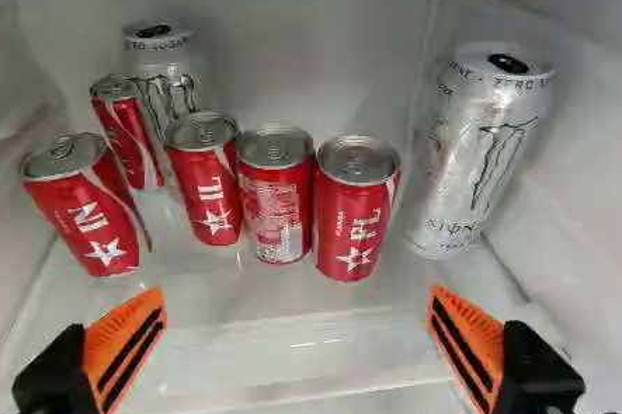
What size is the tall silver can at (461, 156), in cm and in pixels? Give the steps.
Actual size ≈ 15.3 cm
Opposite edges: (417, 245), (517, 46)
Apparent size = √((517 − 417)² + (245 − 46)²) = 223 px
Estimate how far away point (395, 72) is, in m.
0.363
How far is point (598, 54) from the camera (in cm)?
18.1
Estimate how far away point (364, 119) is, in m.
0.394
